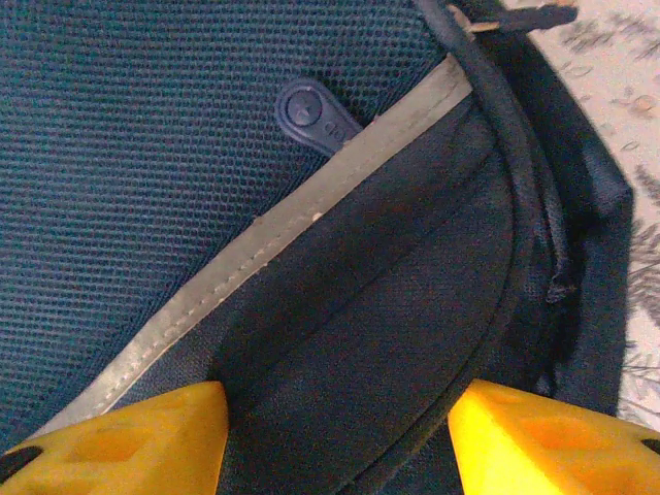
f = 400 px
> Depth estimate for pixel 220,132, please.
95 mm
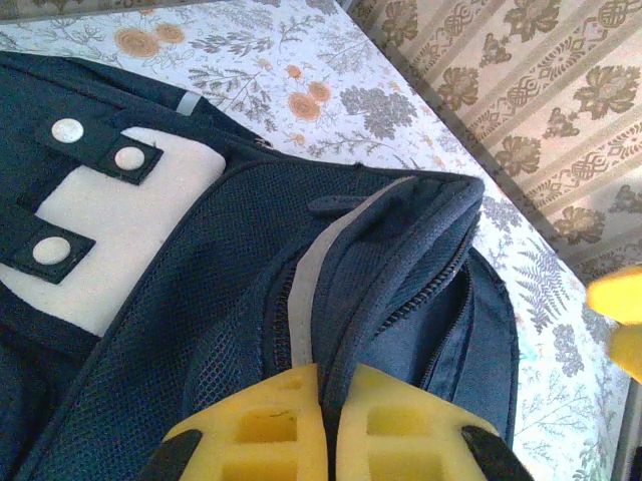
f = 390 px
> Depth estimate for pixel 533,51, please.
522 mm
